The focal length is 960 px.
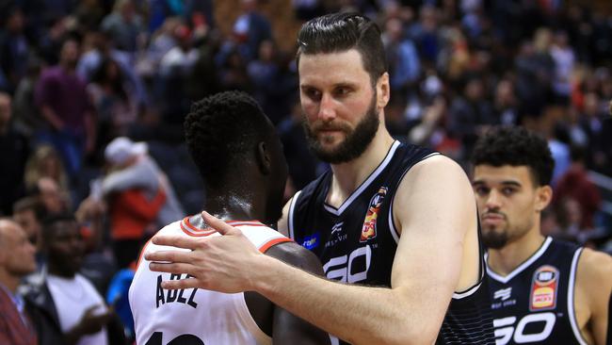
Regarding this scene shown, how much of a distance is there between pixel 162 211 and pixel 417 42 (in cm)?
991

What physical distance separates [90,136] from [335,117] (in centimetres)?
1029

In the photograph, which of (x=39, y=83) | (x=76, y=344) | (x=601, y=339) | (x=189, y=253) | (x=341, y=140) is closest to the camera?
(x=189, y=253)

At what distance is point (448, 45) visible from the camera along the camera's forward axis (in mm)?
18953

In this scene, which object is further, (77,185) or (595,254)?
(77,185)

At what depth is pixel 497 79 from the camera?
18500 mm

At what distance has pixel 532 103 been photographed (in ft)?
52.0

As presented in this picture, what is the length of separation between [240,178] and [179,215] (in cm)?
722

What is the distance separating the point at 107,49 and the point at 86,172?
2212 mm

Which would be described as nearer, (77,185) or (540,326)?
(540,326)

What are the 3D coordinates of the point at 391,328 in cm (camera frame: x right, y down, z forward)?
(27, 49, 303)

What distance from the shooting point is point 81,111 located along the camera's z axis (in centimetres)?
1302

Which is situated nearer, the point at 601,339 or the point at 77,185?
the point at 601,339

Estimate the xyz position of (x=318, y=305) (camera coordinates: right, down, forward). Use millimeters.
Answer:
(40, 420, 3018)

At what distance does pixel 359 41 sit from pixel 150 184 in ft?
21.9

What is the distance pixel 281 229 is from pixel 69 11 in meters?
13.9

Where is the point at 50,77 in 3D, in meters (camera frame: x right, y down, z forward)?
(-3.36, -1.24, 12.59)

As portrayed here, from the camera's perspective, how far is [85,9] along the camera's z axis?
1619 cm

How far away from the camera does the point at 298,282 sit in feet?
9.90

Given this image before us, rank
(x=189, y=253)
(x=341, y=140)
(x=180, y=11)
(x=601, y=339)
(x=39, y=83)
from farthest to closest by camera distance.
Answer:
(x=180, y=11) > (x=39, y=83) > (x=601, y=339) > (x=341, y=140) > (x=189, y=253)

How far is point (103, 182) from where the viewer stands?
11.1 m

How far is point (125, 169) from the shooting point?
34.0 feet

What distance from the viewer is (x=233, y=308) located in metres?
3.15
